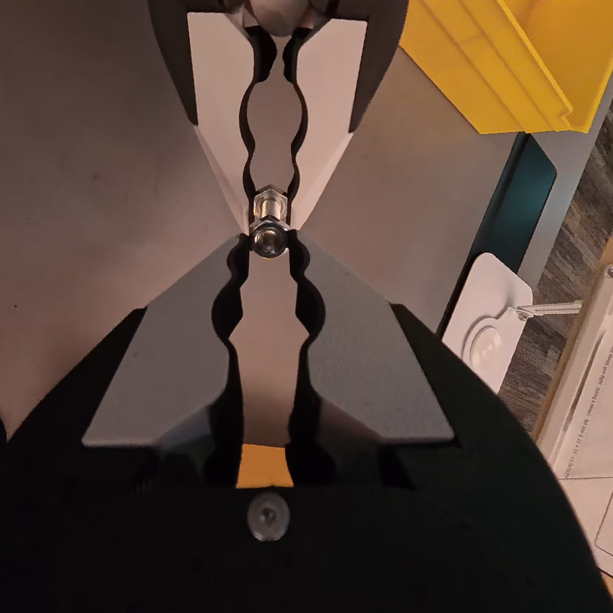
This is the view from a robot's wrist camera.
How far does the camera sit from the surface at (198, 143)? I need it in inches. 9.8 in
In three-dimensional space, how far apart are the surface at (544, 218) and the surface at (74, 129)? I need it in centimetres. 59.3 cm
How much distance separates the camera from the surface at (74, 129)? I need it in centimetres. 20.3 cm
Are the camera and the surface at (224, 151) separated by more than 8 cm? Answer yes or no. Yes
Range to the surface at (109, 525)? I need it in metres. 0.051 m
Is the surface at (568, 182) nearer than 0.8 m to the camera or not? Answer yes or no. Yes
